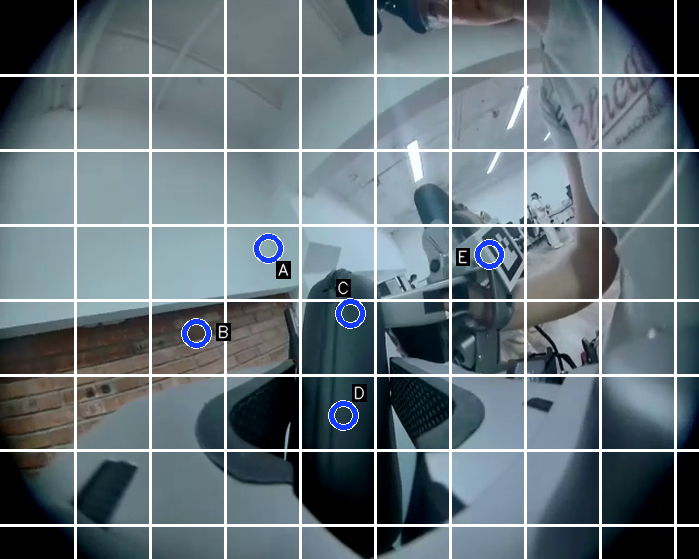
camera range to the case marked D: 65 millimetres
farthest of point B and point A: point A
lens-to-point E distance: 120 millimetres
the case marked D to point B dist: 887 millimetres
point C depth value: 92 millimetres
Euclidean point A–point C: 1153 millimetres
